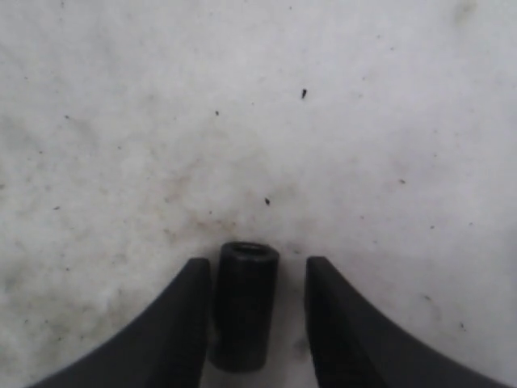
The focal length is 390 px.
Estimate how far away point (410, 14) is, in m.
0.123
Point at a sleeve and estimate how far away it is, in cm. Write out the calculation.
Location: (245, 314)
Edge pixels: (233, 371), (251, 243)
Size in pixels = sqrt((251 - 233)^2 + (371 - 243)^2) = 129 px
Actual size: about 3.7 cm
Distance = focal length * actual size / size in pixels = 390 * 3.7 / 129 = 11.2 cm
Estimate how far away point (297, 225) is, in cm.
12.7
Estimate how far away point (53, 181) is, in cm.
12.2
